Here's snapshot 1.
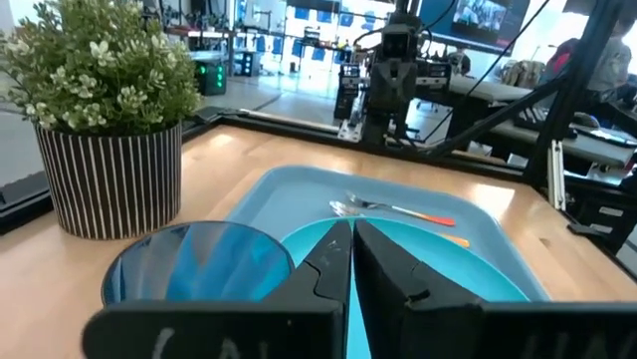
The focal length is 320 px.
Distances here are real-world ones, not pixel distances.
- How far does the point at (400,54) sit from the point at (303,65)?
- ~178.1in
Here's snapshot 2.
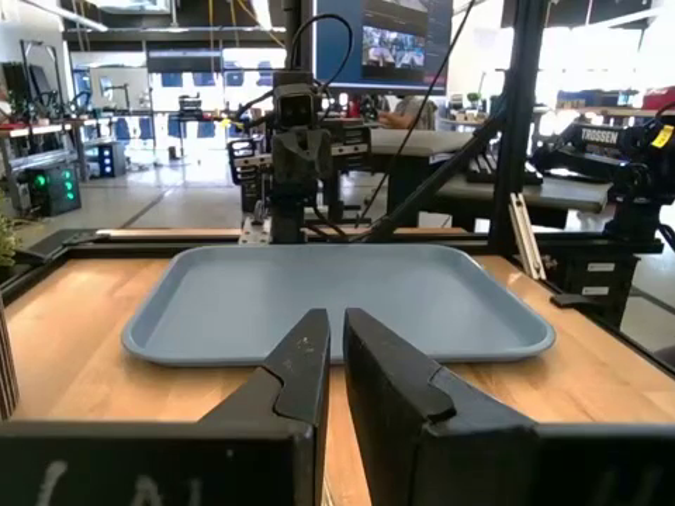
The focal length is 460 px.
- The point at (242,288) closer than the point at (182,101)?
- Yep
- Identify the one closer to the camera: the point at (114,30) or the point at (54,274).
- The point at (54,274)
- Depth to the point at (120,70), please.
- ~198.2in
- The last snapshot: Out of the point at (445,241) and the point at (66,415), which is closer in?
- The point at (66,415)
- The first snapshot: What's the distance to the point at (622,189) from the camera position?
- ~28.1in
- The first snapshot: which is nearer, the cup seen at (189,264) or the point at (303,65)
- The cup seen at (189,264)
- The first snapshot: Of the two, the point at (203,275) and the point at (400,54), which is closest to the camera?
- The point at (203,275)
